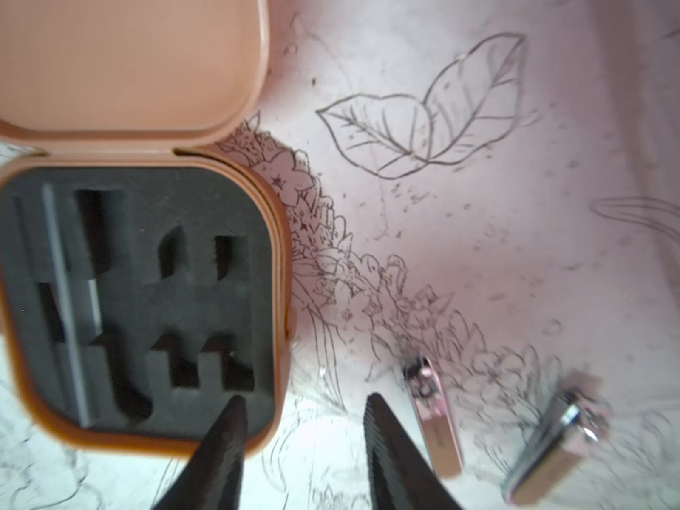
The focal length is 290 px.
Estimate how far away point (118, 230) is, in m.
0.106
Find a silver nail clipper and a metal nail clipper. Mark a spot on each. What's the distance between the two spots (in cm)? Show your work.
Silver nail clipper: pixel (573, 427), depth ≈ 10.5 cm
Metal nail clipper: pixel (420, 376), depth ≈ 10.3 cm
Difference in the image plane ≈ 6.0 cm
Depth difference = 10.5 − 10.3 = 0.2 cm
Distance = √(difference in the image plane² + depth difference²) = √(6.0² + 0.2²) = 6.0 cm
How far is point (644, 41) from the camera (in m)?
0.085
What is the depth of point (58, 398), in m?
0.114
